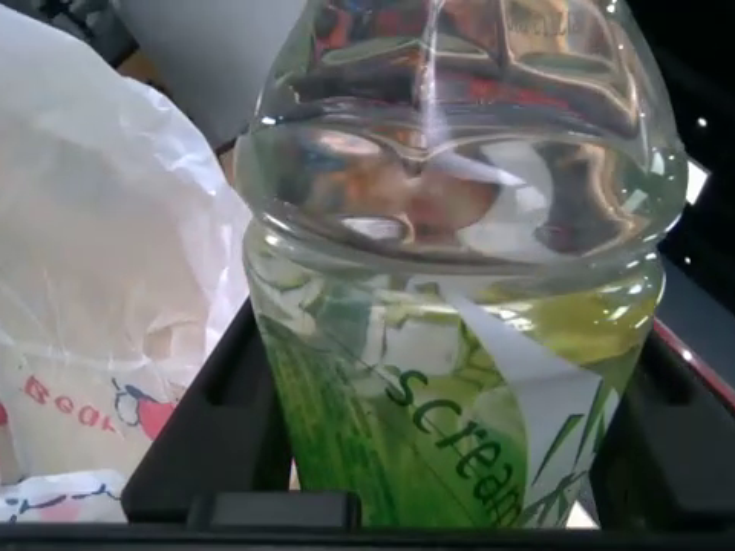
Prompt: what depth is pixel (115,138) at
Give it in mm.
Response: ~320 millimetres

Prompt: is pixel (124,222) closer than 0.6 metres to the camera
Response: Yes

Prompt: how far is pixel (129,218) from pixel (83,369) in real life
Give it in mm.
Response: ~103 millimetres

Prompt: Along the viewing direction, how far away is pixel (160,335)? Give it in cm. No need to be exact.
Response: ~35 centimetres

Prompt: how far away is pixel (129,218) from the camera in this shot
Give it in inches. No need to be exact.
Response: ~14 inches

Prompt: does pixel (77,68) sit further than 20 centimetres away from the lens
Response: Yes

